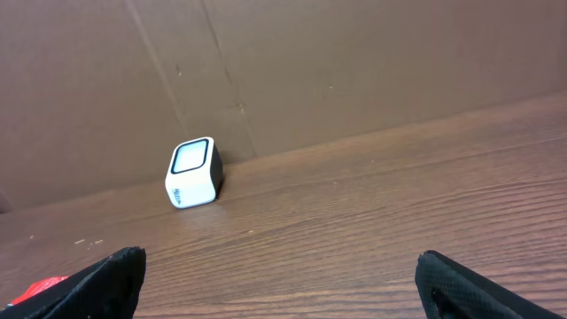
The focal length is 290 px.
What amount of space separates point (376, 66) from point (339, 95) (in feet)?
0.289

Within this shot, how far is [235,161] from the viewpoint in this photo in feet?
2.246

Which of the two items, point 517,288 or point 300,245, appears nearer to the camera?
point 517,288

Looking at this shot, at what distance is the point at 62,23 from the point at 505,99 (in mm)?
905

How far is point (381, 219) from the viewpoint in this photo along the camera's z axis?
1.230 ft

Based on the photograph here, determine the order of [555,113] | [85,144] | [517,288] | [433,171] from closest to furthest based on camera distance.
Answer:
[517,288] < [433,171] < [555,113] < [85,144]

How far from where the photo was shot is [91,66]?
2.031ft

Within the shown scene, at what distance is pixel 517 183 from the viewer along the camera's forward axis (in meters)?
0.362

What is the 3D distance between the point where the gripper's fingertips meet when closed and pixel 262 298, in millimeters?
252

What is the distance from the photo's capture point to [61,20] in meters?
0.582

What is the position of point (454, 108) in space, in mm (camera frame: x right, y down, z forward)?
(350, -101, 577)

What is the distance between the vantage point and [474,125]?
0.525 metres

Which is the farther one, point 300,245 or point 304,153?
point 304,153

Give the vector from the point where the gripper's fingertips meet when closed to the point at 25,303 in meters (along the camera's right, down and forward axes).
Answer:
(-0.053, -0.005, -0.036)

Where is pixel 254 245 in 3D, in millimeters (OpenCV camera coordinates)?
(-36, 120, 399)

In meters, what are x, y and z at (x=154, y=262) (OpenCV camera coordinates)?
(-0.187, 0.155, 0.424)

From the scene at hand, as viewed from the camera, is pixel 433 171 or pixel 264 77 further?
pixel 264 77

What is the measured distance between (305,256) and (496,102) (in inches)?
19.93

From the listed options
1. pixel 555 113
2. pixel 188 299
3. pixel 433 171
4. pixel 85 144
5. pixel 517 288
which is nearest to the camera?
pixel 517 288

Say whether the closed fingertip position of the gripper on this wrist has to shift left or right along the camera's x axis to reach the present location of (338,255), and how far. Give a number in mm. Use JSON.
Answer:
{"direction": "right", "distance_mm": 69}

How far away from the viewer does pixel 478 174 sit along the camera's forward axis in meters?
0.400

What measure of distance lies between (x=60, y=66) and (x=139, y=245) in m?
0.453

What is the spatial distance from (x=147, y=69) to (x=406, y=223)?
22.62 inches

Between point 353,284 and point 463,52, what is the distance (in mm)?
482

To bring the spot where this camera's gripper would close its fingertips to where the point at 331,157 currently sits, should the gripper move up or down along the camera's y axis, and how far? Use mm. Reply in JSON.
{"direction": "up", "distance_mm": 37}

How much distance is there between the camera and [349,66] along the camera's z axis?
1.847 ft

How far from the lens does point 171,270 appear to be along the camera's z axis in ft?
1.310
